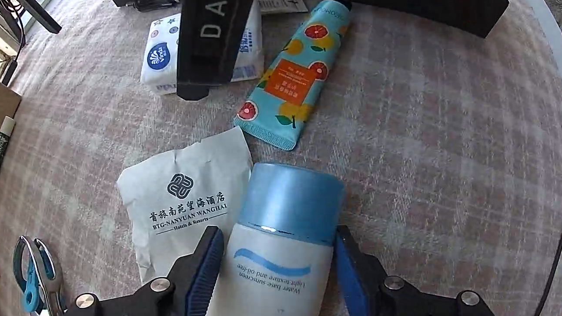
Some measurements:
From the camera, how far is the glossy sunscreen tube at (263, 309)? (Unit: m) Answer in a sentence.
The camera is separated from the glossy sunscreen tube at (263, 309) by 0.091 m.
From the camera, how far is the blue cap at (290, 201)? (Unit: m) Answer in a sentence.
The camera is separated from the blue cap at (290, 201) by 0.101 m.
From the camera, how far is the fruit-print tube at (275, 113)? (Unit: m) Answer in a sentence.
The camera is separated from the fruit-print tube at (275, 113) by 0.143 m.
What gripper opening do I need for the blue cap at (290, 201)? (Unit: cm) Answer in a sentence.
The width across the blue cap at (290, 201) works out to 2.7 cm.
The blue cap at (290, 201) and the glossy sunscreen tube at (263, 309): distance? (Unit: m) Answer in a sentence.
The straight-line distance between the blue cap at (290, 201) and the glossy sunscreen tube at (263, 309) is 0.043 m.
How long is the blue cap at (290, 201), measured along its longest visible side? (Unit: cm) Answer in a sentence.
The object referred to as the blue cap at (290, 201) is roughly 3.9 cm long.
